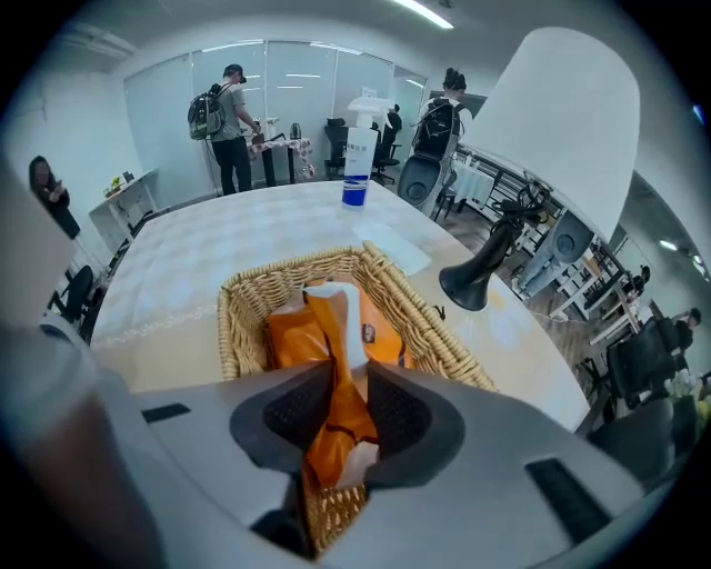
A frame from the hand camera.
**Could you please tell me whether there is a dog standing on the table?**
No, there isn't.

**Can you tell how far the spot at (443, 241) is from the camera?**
The depth at the spot at (443, 241) is 14.0 inches.

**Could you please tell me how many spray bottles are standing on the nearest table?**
There is one spray bottle on the nearest table.

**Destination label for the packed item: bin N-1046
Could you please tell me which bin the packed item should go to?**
Bin N-1046.

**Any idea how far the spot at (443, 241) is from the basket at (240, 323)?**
The segment joining the spot at (443, 241) and the basket at (240, 323) has a length of 15.8 inches.

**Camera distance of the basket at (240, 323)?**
Along the camera's viewing axis, the basket at (240, 323) is 4.3 inches out.

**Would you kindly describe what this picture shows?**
A wide-angle view shows a gripper holding an orange and white item at a wicker basket on a table, with several people and desks in the room behind.

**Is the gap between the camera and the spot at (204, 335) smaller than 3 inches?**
no

